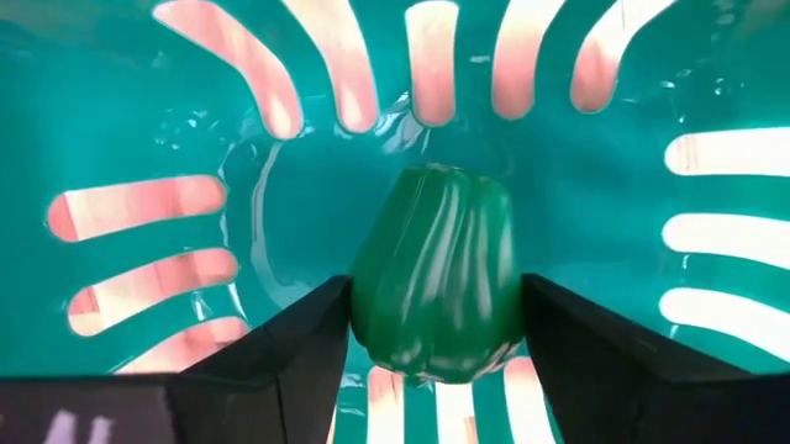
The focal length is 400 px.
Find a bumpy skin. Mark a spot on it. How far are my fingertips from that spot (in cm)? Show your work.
Where the fingertips would meet: at (441, 291), depth ≈ 10.9 cm
Bumpy skin: at (435, 271), depth ≈ 9.2 cm
Forward = object depth - fingertip depth = 9.2 - 10.9 = -1.7 cm
Right of the fingertips ≈ -0.3 cm
Down from the fingertips ≈ -0.7 cm
Total distance = √(forward² + right² + down²) = √((-1.7)² + (-0.3)² + (-0.7)²) = 1.9 cm
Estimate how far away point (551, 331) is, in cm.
8.7
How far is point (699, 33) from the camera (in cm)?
11.9
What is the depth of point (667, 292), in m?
0.14
